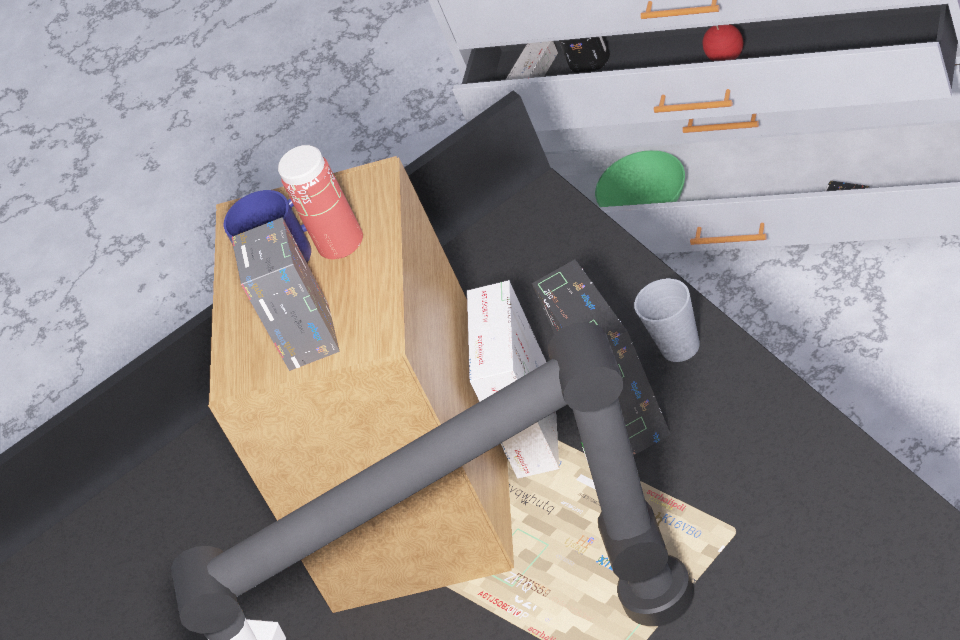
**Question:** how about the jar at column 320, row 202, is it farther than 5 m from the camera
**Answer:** no

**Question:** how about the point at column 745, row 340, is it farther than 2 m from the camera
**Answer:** yes

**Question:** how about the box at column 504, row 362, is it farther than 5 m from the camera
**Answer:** no

